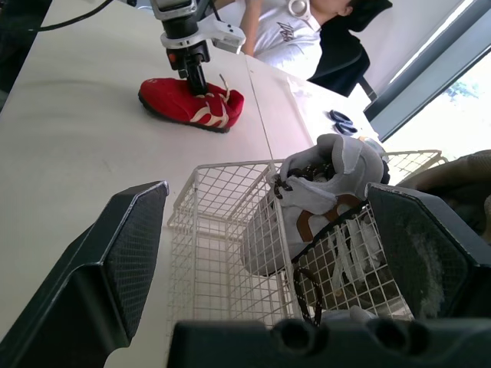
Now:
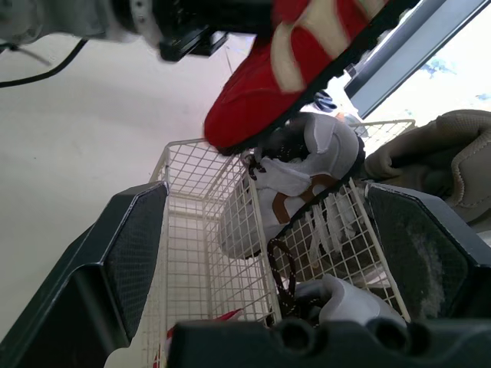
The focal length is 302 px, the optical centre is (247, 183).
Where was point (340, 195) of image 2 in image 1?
[365, 224]
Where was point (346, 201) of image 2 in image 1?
[371, 230]
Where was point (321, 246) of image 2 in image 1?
[344, 274]
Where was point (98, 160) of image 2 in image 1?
[128, 180]
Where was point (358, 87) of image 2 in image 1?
[378, 110]
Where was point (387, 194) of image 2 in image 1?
on the gripper
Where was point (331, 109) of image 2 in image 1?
[351, 133]
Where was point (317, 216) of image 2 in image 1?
[340, 243]
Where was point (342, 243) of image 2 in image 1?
[366, 273]
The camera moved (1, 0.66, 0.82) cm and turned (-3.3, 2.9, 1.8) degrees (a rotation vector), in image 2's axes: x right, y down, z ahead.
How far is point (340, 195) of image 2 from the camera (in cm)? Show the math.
Same point in image 1: (365, 224)
Lens distortion: small
Without the rotation = (365, 224) rotated by (3.3, -2.9, -1.8) degrees = (348, 202)
Disparity in x = 348 - 340 = 8 px, too small to triangulate
Depth by eye ≈ 23.8 cm
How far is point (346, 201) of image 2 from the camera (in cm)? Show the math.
Same point in image 1: (371, 230)
Lens distortion: small
Without the rotation = (371, 230) rotated by (3.3, -2.9, -1.8) degrees = (354, 208)
Disparity in x = 354 - 346 = 8 px, too small to triangulate
Depth by eye ≈ 23.4 cm
